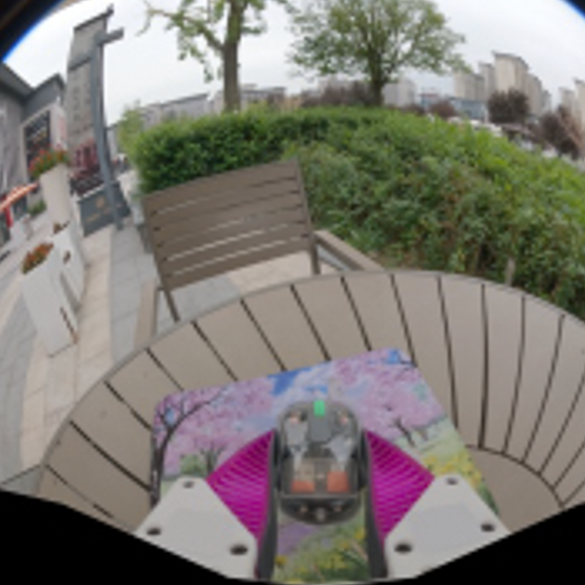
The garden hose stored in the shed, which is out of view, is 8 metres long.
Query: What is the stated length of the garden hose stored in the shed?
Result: 8 metres
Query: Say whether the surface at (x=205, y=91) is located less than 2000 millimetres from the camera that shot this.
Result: No.
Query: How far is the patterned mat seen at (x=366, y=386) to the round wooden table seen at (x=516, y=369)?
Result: 180 millimetres.
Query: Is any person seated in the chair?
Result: No, it is empty.
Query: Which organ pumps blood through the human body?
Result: The heart
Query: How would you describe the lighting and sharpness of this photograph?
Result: The scene is lit by soft, diffuse daylight, and the image is somewhat blurry.
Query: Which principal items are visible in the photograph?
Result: Table, chair, hedge, trees, planters, buildings, floral mat
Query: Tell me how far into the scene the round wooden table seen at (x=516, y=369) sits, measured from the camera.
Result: 248 millimetres.
